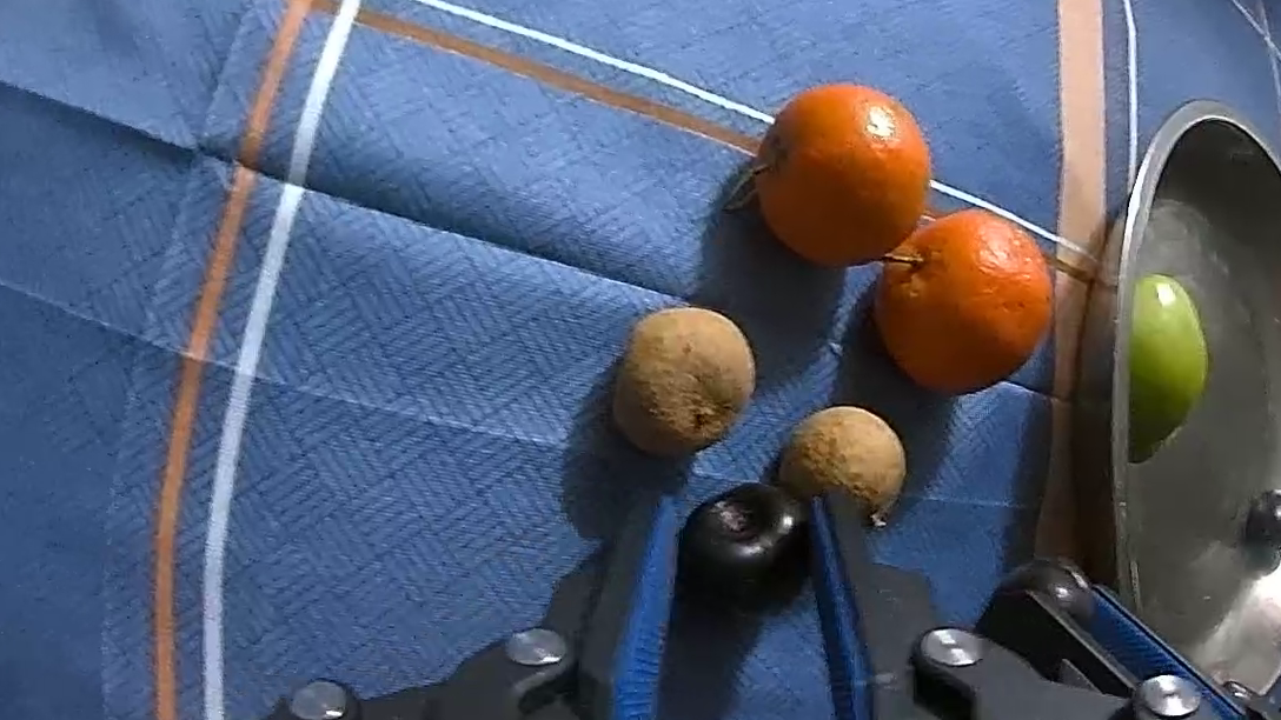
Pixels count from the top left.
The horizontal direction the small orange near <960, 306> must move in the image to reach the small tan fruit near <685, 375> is left.
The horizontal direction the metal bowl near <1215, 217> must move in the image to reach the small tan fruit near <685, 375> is left.
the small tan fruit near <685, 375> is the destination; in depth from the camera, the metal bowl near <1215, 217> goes closer
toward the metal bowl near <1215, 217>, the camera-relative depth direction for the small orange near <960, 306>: farther
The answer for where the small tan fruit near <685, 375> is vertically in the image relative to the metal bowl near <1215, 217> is down.
